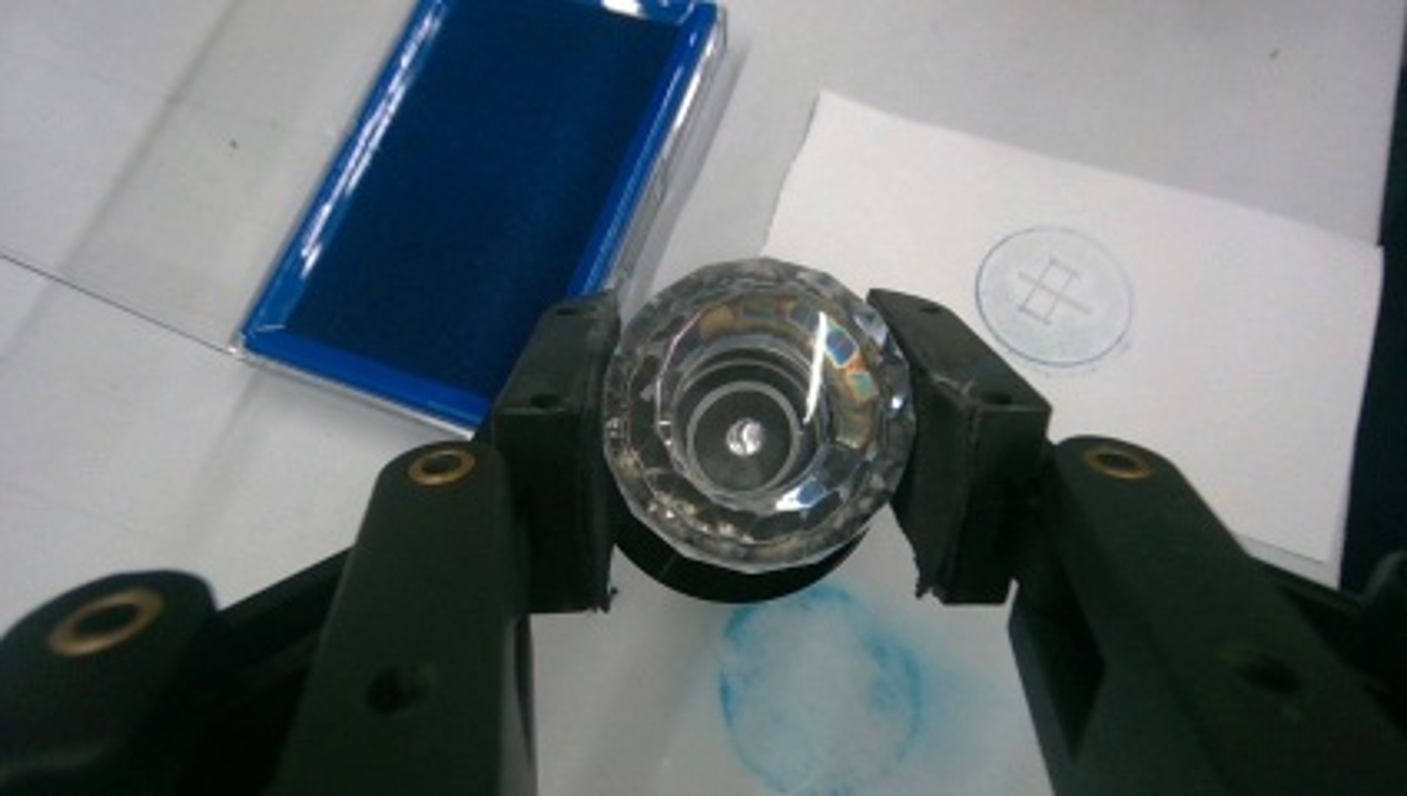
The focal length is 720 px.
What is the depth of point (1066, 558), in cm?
7.2
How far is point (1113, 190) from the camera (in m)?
0.193
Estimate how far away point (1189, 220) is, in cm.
19.0
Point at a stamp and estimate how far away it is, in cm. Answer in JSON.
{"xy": [1053, 280], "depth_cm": 18.8}
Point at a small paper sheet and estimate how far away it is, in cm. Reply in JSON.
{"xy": [1176, 306], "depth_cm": 18.4}
